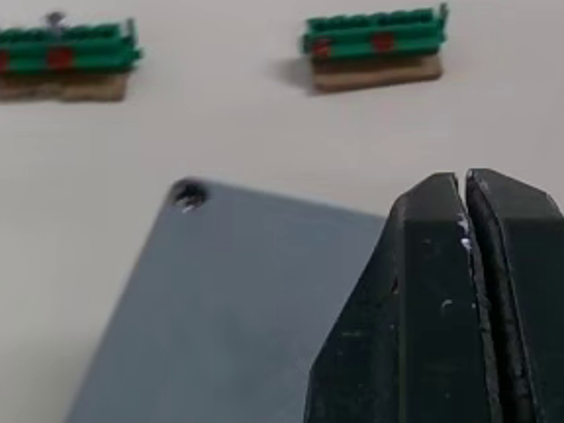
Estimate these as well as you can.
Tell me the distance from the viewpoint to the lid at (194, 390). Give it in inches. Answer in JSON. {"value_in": 5.1}
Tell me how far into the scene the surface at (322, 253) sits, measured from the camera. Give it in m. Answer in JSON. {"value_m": 0.143}
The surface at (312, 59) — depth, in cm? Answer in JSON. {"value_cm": 23.4}
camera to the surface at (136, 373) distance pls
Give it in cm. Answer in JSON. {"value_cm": 13.2}
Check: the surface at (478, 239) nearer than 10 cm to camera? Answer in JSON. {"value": true}
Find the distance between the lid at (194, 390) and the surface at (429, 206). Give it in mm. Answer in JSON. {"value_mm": 65}
